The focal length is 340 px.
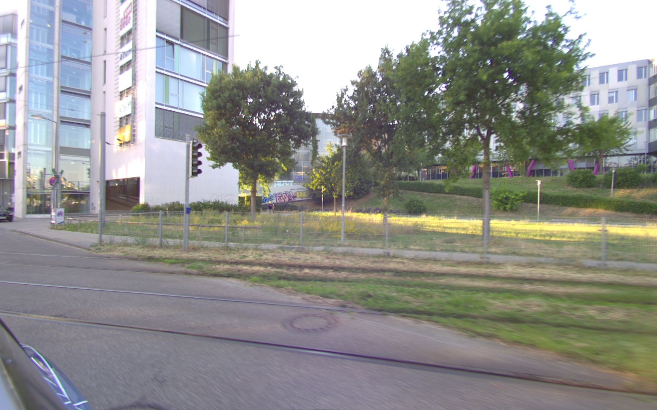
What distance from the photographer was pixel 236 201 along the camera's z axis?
36428 millimetres

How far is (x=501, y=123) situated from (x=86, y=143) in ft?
142

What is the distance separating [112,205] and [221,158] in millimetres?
24218

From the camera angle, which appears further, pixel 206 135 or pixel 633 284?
pixel 206 135

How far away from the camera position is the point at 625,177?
4255cm

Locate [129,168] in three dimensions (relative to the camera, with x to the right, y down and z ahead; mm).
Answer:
(-17564, -3117, 30992)

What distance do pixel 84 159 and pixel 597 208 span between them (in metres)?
59.6

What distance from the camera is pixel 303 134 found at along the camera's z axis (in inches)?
942

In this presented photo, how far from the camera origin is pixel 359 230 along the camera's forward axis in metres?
17.0

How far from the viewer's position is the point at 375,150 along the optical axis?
18979 mm

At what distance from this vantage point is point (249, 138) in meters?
22.7

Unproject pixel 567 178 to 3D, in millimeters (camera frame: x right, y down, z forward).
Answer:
(33784, -3407, 47344)

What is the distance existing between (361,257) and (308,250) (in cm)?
179

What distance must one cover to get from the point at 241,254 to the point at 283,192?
189ft

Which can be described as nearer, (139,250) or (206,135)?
(139,250)

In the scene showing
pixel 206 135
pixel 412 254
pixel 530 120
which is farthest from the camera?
pixel 206 135

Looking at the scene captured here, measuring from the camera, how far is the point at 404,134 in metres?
15.7

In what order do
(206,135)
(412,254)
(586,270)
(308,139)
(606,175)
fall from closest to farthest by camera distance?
(586,270) < (412,254) < (206,135) < (308,139) < (606,175)

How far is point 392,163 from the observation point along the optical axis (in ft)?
63.2

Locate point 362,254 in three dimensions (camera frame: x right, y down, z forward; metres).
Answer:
(1.13, 1.43, 9.81)

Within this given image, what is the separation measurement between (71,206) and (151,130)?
891 inches

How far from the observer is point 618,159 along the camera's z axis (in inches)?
2613

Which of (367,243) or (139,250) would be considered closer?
(139,250)
